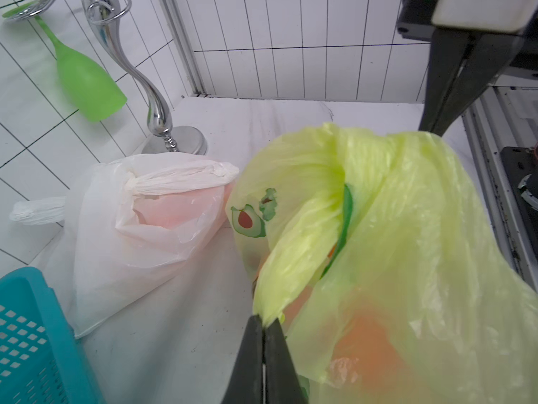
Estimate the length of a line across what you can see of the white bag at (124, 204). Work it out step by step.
Actual size ≈ 17.5 cm
Edge pixels: (97, 164), (172, 276)
Apparent size = sqrt((172 - 97)^2 + (276 - 164)^2) = 135 px
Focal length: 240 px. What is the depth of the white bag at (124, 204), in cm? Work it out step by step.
Distance from the camera = focal length * actual size / apparent size = 240 * 17.5 / 135 = 31.1 cm
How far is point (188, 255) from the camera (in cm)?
31.3
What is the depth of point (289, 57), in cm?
60.9
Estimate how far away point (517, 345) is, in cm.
8.5
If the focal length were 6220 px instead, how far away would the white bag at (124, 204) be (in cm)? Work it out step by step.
Distance from the camera = focal length * actual size / apparent size = 6220 * 17.5 / 135 = 806.3 cm
